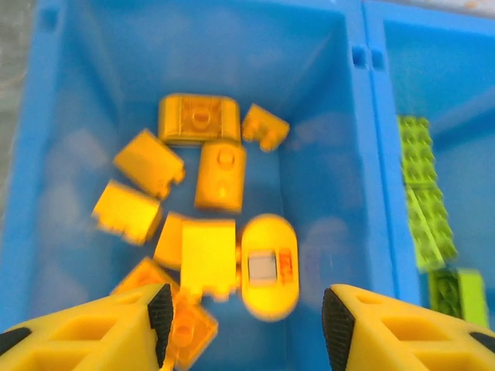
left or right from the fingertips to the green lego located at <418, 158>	right
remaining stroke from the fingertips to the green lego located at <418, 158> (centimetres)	18.0
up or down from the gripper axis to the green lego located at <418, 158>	down
